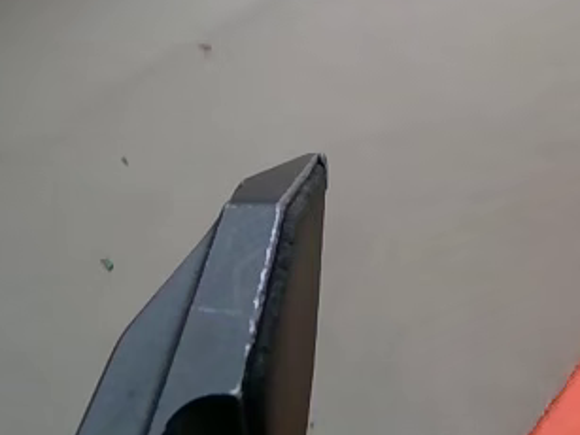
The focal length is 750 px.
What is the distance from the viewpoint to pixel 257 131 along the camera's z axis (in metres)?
0.217

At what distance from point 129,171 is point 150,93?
2.9 cm

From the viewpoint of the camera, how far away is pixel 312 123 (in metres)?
0.219

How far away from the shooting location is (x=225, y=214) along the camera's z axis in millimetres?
77

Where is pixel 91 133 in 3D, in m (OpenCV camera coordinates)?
(-0.053, -0.023, 0.212)

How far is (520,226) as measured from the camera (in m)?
0.202

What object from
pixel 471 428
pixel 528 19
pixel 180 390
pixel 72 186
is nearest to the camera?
pixel 180 390

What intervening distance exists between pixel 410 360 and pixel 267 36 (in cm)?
11.7

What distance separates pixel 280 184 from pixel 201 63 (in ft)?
0.511

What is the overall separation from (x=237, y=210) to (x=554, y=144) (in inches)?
6.61

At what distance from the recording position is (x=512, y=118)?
22.5cm

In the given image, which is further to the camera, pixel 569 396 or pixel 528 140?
pixel 528 140

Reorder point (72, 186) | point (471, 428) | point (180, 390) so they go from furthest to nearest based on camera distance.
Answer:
1. point (72, 186)
2. point (471, 428)
3. point (180, 390)

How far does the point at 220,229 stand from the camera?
0.076 meters

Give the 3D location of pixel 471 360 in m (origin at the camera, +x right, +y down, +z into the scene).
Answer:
(0.044, 0.034, 0.179)

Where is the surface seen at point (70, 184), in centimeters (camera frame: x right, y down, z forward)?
(-5.5, -0.9, 20.2)

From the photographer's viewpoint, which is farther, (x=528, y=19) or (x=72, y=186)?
(x=528, y=19)

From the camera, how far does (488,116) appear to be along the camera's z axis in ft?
0.739

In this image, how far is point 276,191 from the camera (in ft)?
0.265

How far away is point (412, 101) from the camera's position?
228mm

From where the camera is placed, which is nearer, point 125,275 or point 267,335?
point 267,335

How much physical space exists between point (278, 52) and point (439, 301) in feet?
0.321

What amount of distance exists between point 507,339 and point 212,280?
0.129m
